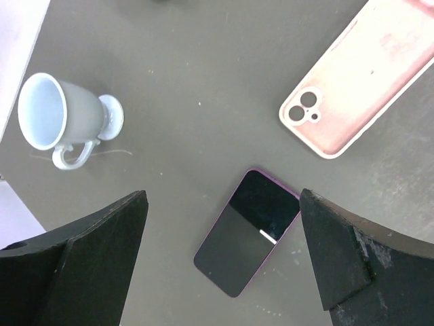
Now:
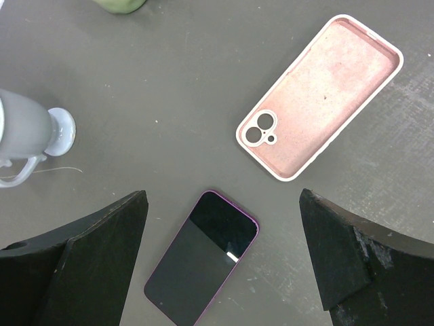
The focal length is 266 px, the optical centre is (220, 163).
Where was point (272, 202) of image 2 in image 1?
[315, 179]
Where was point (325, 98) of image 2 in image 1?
[372, 72]
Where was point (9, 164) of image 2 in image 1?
[71, 149]
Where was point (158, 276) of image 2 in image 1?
[206, 249]
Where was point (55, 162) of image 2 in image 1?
[107, 146]
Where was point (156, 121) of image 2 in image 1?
[199, 103]
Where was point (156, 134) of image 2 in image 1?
[200, 116]
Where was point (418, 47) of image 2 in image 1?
out of view
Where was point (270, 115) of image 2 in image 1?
[313, 93]
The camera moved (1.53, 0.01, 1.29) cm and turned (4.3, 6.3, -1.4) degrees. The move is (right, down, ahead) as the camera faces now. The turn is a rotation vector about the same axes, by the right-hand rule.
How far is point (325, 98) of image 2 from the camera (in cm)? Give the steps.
Match in image 1: (372, 72)
Lens distortion: small
Corrected for the turn = (372, 72) rotated by (-4.3, -6.3, 1.4) degrees = (334, 101)
Disparity in x = 334 − 325 = 9 px, too small to triangulate
Estimated depth ≈ 24.7 cm
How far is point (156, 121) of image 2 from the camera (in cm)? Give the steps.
Match in image 1: (199, 103)
Lens distortion: small
Corrected for the turn = (199, 103) rotated by (-4.3, -6.3, 1.4) degrees = (171, 122)
Disparity in x = 171 − 156 = 15 px
Pixels from centre = 171 − 220 = -49 px
Depth = (focal length × move right − pixels from centre × move ahead) ÷ disparity = (266 × 1.53 − (-49) × 1.29) ÷ 15 = (406.98 − (-63.21)) ÷ 15 = 470.19 ÷ 15 = 31.3 cm
